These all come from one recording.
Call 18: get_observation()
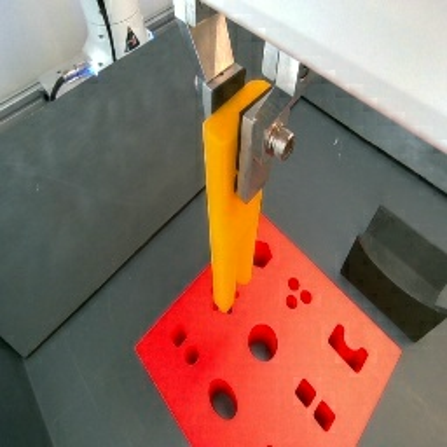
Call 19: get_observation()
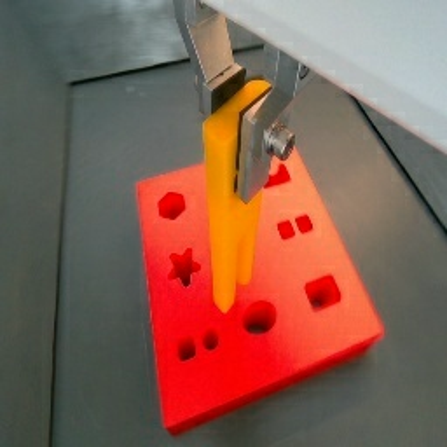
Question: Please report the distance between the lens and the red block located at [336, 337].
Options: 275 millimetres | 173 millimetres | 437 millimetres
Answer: 275 millimetres

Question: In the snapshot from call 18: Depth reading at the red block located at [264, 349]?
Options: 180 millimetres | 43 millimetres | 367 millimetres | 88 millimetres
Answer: 367 millimetres

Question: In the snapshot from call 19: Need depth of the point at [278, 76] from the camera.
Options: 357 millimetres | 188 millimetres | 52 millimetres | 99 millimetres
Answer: 99 millimetres

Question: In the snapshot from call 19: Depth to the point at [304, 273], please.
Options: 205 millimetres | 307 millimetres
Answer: 307 millimetres

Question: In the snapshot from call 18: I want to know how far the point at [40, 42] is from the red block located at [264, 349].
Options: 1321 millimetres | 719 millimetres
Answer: 719 millimetres

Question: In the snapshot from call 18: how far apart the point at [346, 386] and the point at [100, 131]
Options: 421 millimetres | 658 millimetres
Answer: 421 millimetres

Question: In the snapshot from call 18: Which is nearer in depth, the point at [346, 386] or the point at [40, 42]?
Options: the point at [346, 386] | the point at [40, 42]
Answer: the point at [346, 386]

